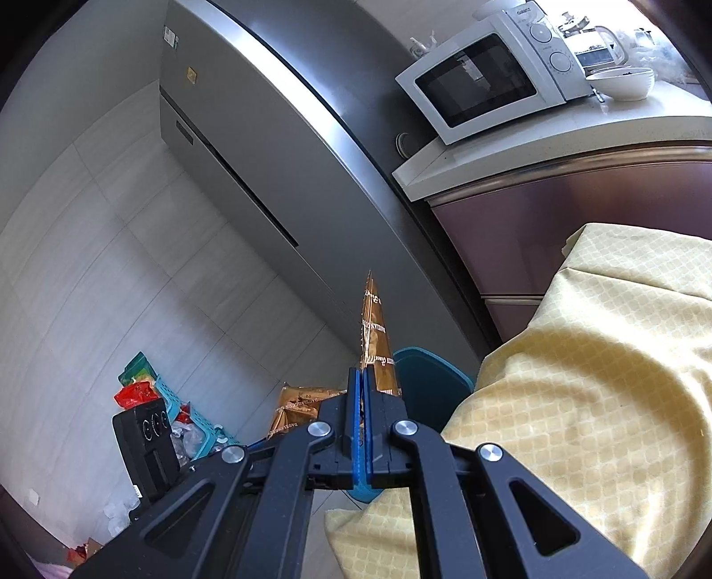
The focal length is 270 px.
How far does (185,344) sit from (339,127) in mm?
1177

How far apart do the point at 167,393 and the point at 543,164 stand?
1.478 metres

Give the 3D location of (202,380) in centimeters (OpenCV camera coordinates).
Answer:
(-78.3, 36.2, 118.5)

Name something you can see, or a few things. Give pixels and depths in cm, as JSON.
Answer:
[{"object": "bin", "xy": [427, 383], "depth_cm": 41.6}]

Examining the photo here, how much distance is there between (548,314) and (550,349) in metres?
0.034

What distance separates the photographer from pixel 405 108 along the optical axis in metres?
0.632

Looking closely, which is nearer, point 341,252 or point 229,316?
point 341,252

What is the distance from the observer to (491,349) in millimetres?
847

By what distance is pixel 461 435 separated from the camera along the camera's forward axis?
0.636 feet

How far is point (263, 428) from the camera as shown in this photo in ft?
4.438

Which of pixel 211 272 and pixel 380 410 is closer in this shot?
pixel 380 410

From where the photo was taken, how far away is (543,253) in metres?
0.481

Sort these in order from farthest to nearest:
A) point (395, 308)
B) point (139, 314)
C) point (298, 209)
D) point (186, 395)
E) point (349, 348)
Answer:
point (349, 348), point (186, 395), point (139, 314), point (395, 308), point (298, 209)

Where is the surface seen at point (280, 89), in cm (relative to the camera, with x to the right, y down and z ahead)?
(-17.0, -47.9, 43.7)

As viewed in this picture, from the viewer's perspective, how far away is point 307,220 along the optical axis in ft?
2.611

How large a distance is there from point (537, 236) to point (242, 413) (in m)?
1.471

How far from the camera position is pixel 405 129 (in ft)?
2.055

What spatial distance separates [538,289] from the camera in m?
0.559
